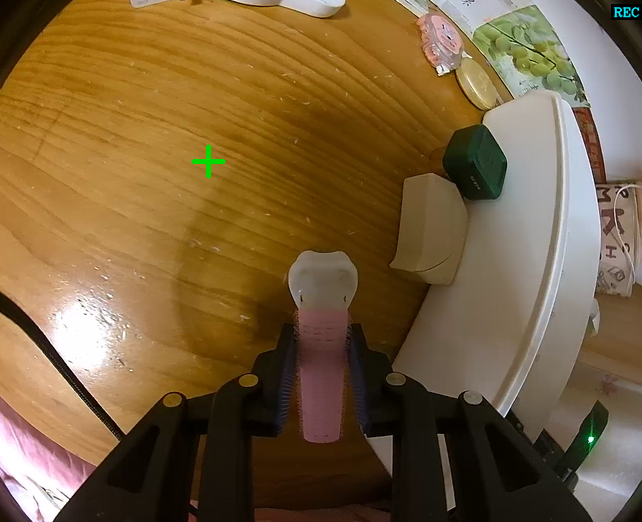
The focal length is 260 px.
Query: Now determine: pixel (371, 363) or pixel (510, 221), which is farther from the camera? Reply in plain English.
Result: It's pixel (510, 221).
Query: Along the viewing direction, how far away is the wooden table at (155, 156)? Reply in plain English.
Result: I'd estimate 9.2 centimetres.
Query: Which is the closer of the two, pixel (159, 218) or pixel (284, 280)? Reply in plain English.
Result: It looks like pixel (159, 218) is nearer.
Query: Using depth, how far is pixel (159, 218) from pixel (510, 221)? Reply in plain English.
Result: They're about 18.2 centimetres apart.
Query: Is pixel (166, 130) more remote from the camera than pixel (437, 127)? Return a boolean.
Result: False
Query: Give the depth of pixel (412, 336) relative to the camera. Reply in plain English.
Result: It's 15.2 centimetres away.
